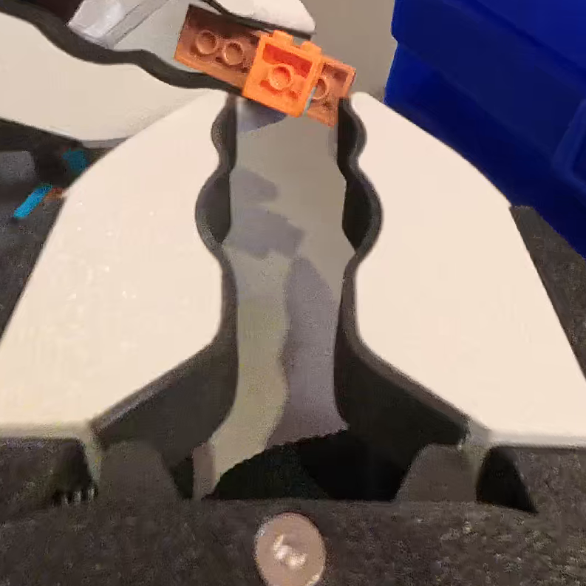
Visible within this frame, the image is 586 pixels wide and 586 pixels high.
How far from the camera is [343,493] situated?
0.622ft

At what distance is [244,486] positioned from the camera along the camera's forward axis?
19.2 cm

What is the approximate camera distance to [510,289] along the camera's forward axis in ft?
0.272

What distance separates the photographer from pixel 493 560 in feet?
0.188

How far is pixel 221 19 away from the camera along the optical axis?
0.473 ft

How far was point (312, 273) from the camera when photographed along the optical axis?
0.220m

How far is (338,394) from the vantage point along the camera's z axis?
0.281ft

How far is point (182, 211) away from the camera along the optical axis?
91 millimetres
